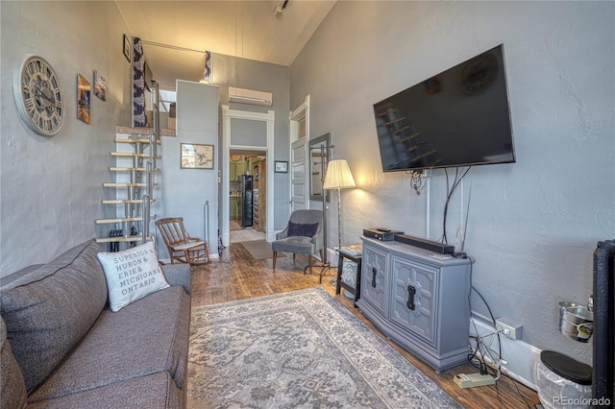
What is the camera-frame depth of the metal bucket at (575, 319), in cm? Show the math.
Opposite edges: (575, 303), (575, 341)
Real size across the view: about 18.1 cm
Size in the image = 341 - 303 = 38 px
Focal length: about 260 px
Distance = focal length * real size / size in the image = 260 * 18.1 / 38 = 123.8 cm
